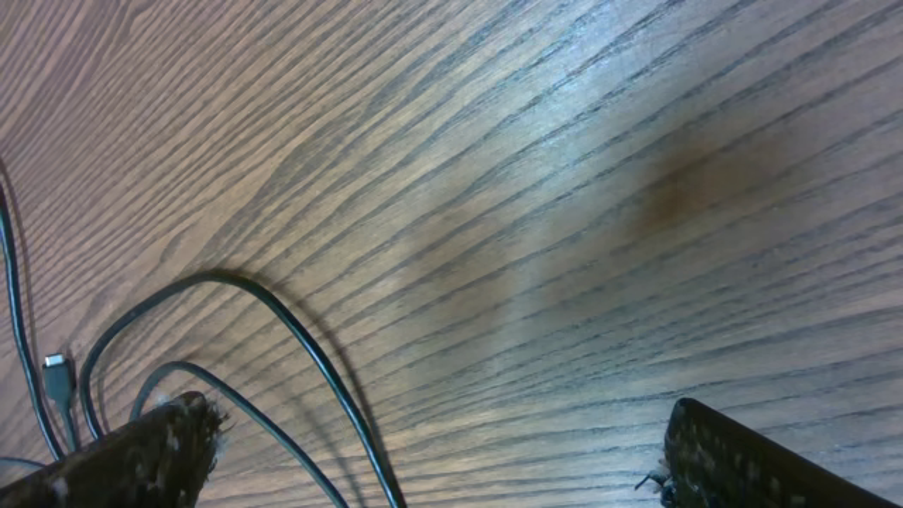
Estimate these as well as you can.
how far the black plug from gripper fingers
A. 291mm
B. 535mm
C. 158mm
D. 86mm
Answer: A. 291mm
